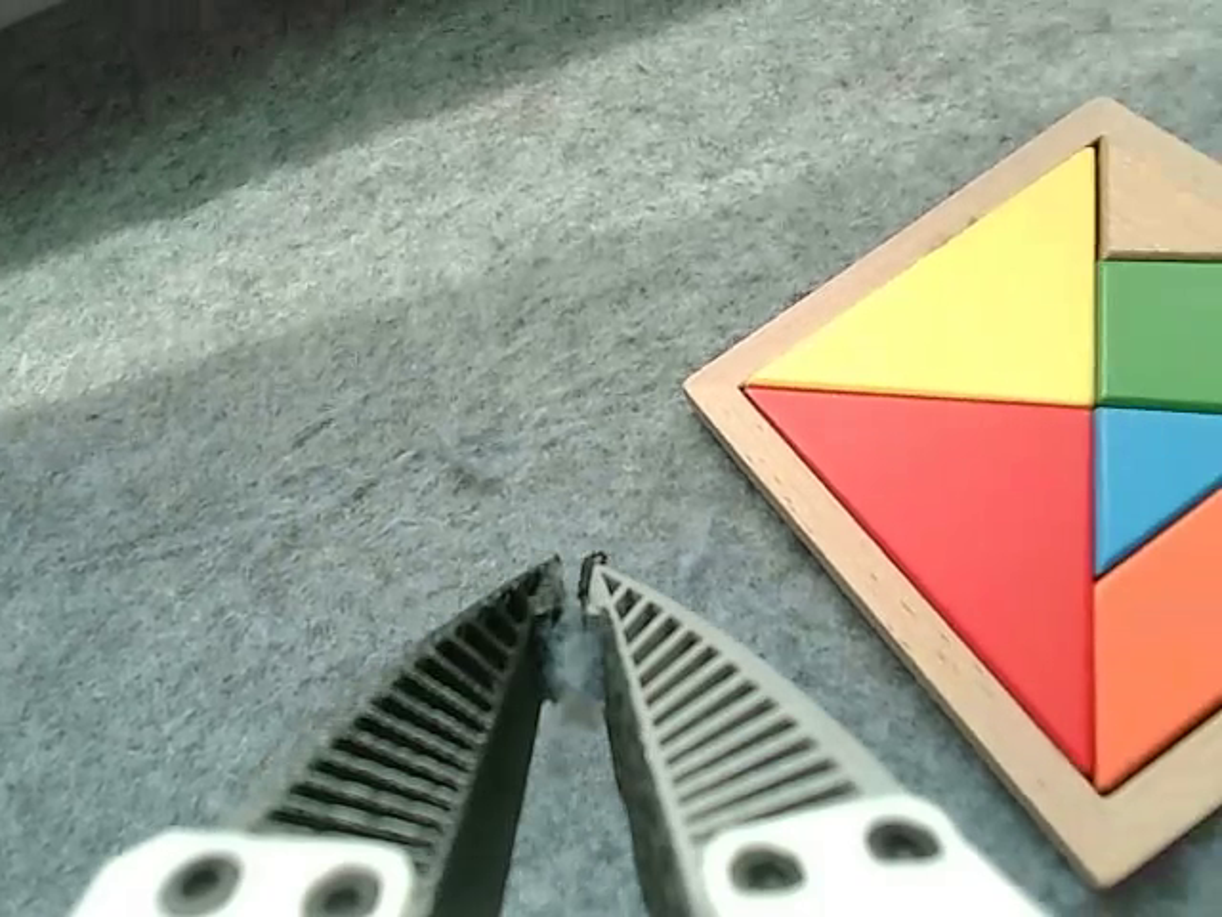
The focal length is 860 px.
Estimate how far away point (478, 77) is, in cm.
27.8
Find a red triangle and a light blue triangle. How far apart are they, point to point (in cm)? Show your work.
Red triangle: pixel (969, 491), depth ≈ 16.5 cm
Light blue triangle: pixel (1156, 457), depth ≈ 15.8 cm
Gap in the image plane ≈ 3.2 cm
Depth gap = 16.5 − 15.8 = 0.7 cm
Distance = √(gap in the image plane² + depth gap²) = √(3.2² + 0.7²) = 3.3 cm
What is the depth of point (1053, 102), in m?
0.211
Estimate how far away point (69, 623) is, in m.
0.220
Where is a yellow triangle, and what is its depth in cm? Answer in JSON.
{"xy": [990, 316], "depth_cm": 18.1}
